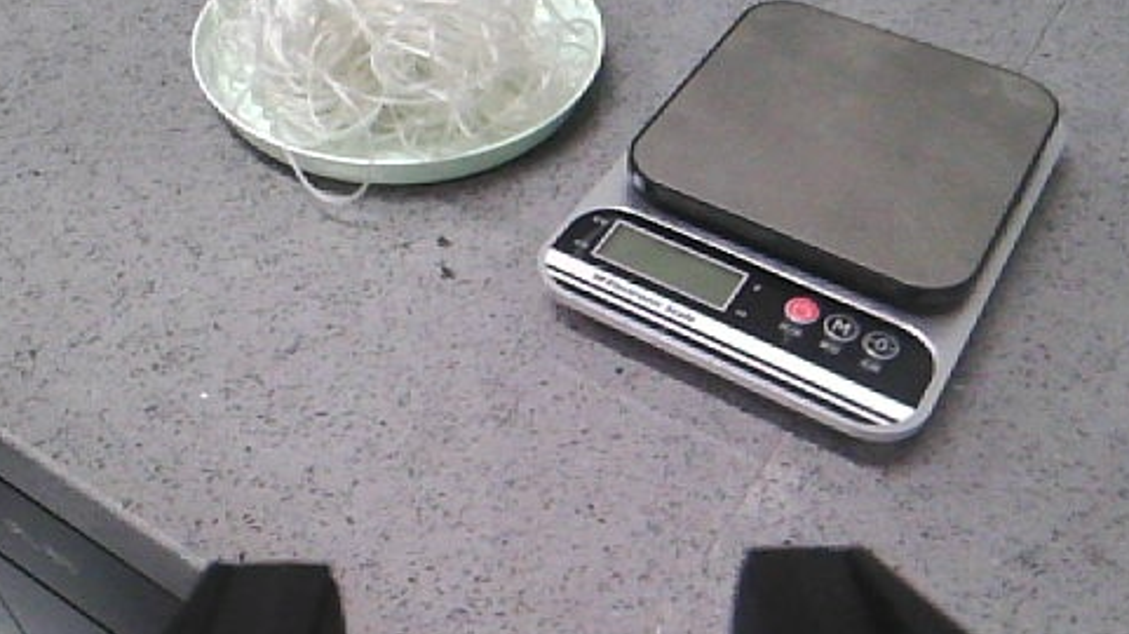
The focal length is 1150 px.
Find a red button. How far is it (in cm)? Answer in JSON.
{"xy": [803, 311], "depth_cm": 40.8}
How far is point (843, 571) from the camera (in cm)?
10.9
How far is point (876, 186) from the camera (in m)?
0.432
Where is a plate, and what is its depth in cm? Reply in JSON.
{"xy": [475, 158], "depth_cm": 46.7}
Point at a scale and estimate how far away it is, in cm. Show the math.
Location: (808, 224)
Opposite edges: (652, 120), (991, 287)
Span in the image = √((991 − 652)² + (287 − 120)²) = 378 px
Actual span ≈ 14.0 cm
Depth = focal length × actual span / span in the image = 1150 × 14.0 / 378 = 42.6 cm
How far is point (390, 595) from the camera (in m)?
0.355
